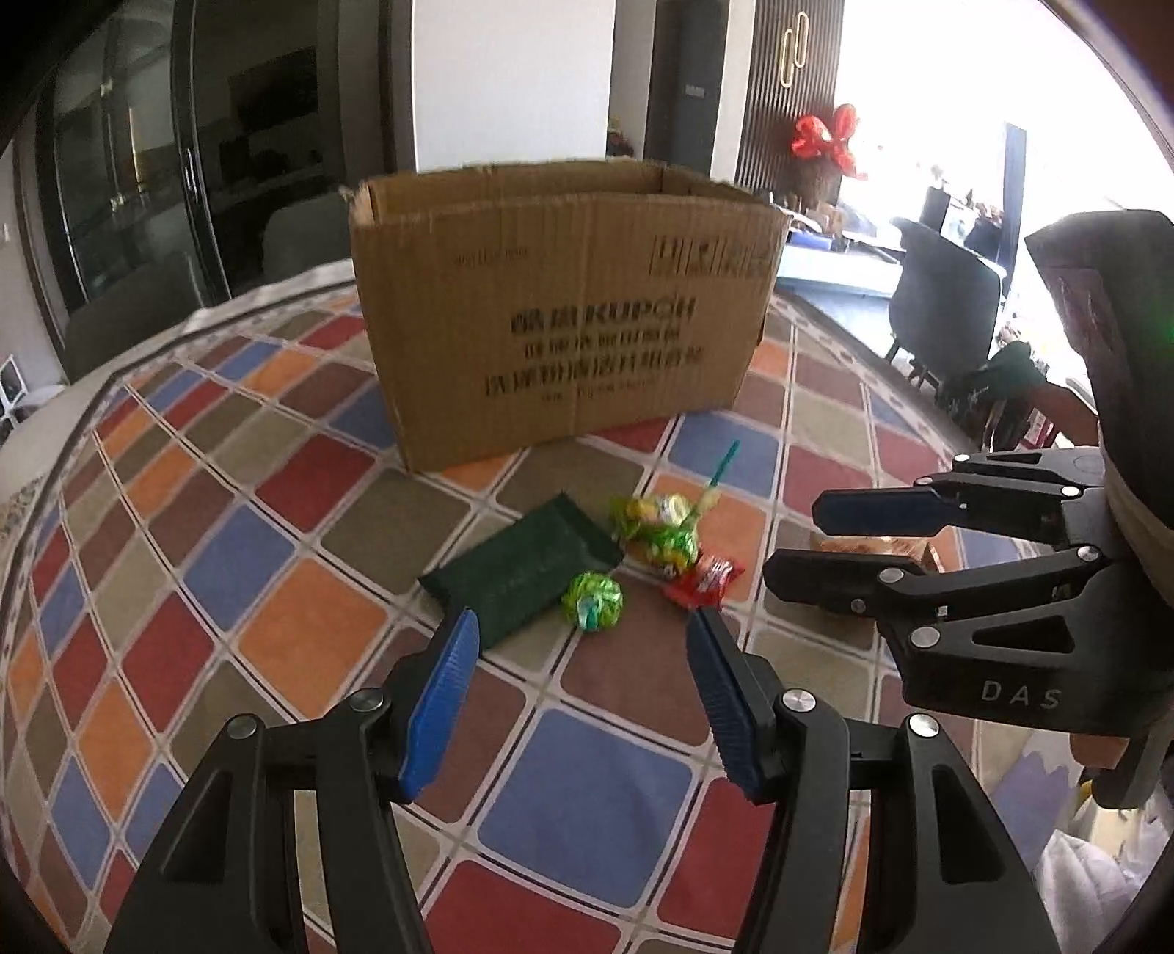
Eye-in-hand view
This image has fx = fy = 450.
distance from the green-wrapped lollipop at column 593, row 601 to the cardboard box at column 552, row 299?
They're about 0.138 m apart.
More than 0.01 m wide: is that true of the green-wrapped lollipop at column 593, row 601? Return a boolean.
True
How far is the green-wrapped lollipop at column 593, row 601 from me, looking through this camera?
Approximately 0.183 m.
